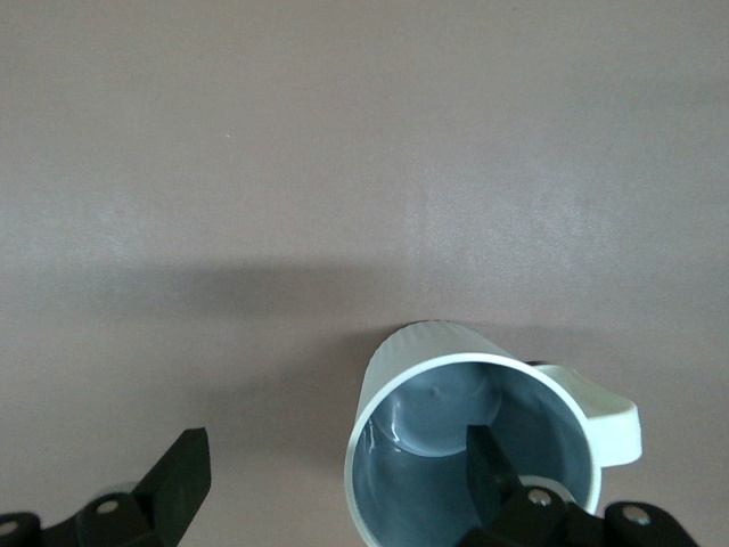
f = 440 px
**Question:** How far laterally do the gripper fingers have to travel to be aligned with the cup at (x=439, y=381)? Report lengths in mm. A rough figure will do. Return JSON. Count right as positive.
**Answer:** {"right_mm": 48}

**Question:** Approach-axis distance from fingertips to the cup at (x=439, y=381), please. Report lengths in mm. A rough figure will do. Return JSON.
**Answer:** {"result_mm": 62}

